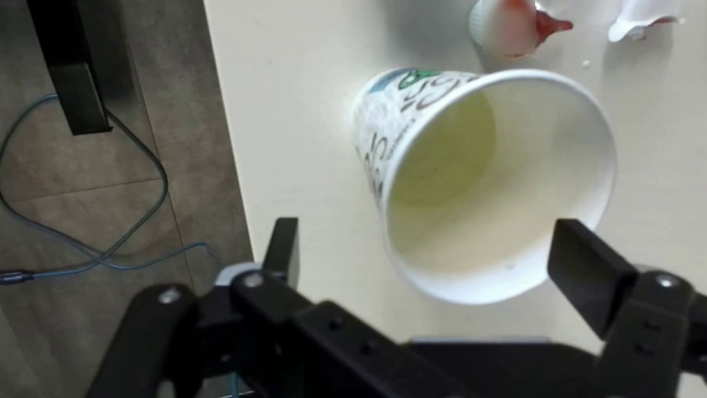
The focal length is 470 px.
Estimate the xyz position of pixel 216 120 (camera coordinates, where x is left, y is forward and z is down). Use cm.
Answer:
(31.3, 104.7, -17.8)

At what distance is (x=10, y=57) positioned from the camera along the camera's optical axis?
2.981 feet

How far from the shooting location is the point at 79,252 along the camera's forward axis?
1.099 m

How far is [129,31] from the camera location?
3.064 feet

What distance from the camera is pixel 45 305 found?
1.135 metres

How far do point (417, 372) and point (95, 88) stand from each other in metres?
0.982

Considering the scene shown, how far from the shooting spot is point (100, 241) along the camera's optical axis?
1.099 metres

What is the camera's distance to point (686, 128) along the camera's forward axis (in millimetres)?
313

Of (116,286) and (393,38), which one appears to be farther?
(116,286)

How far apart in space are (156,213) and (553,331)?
96.8 centimetres

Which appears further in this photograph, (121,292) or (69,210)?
(121,292)

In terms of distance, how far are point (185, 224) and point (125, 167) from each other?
0.192 metres

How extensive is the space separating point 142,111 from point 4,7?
0.307 metres

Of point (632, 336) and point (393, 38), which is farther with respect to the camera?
point (393, 38)

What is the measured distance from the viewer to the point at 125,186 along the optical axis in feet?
3.475

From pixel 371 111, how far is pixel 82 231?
1.086 meters

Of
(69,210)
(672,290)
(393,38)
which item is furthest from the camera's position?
(69,210)

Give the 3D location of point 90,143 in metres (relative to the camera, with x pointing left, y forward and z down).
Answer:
(0.578, 1.005, -0.122)

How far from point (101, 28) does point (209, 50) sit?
211mm

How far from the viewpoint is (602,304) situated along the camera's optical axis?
0.133 meters

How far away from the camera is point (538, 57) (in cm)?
27.0

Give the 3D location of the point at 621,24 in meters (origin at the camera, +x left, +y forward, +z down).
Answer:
(-0.148, 0.262, -0.097)

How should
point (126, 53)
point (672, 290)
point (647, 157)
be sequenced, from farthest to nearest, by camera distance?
point (126, 53)
point (647, 157)
point (672, 290)
